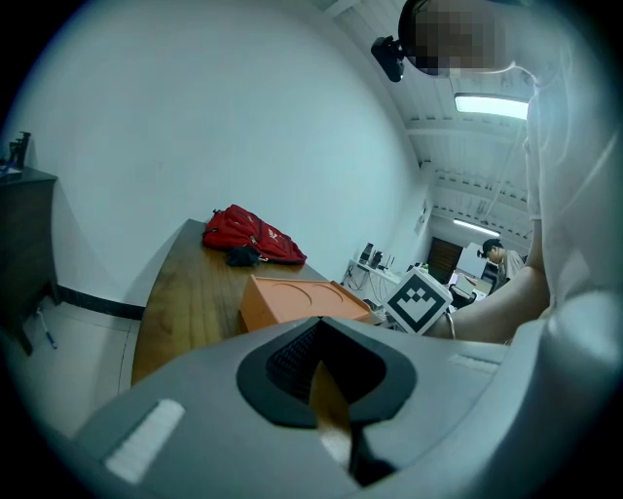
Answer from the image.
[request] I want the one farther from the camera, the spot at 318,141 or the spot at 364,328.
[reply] The spot at 318,141
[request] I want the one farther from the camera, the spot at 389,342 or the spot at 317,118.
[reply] The spot at 317,118
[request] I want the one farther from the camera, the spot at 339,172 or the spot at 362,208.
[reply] The spot at 362,208
